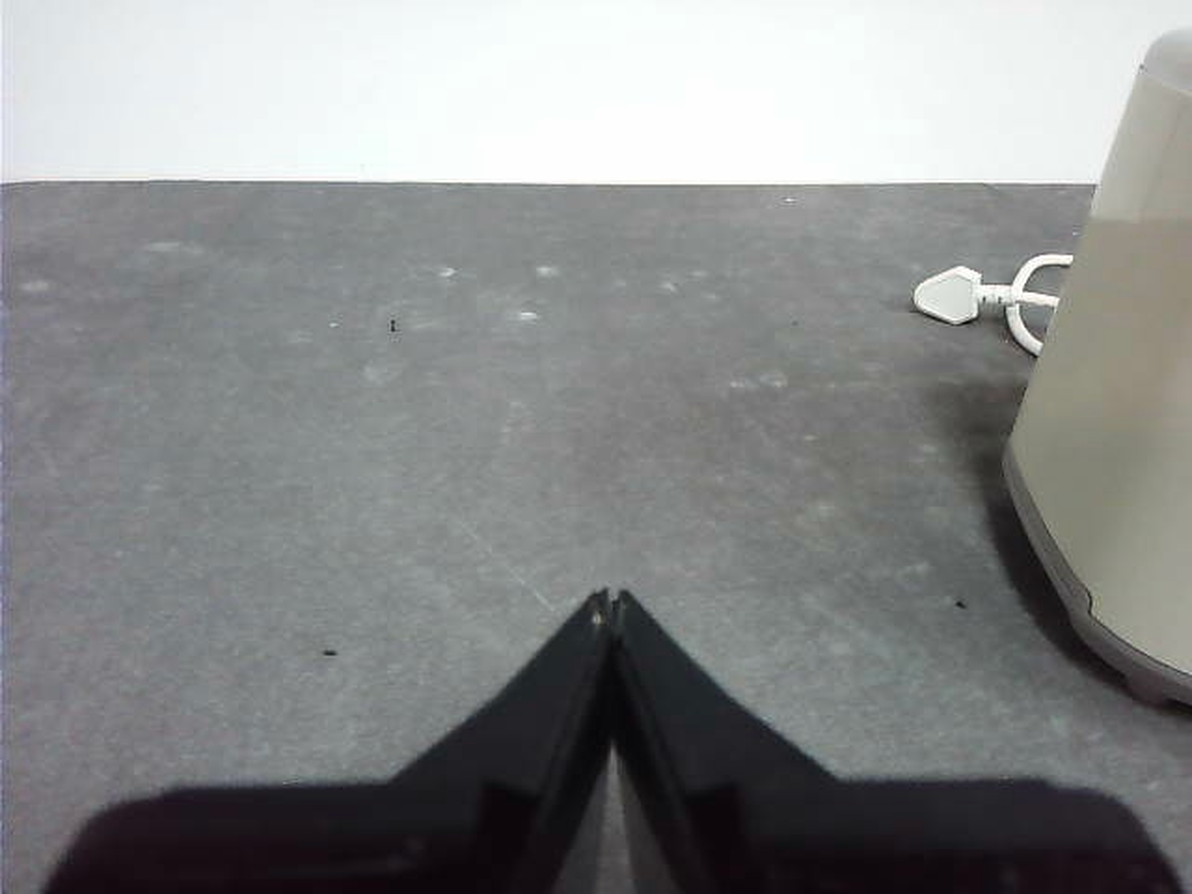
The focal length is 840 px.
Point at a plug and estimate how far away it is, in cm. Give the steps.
Pixel: (945, 297)
Opposite edges: (947, 270), (947, 321)
Span in the image = 321 - 270 = 51 px
Real span ~ 3.0 cm
Distance = focal length * real span / span in the image = 840 * 3.0 / 51 = 49.4 cm
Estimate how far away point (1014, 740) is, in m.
0.256
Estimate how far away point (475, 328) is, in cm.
48.0
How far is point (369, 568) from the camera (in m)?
0.308
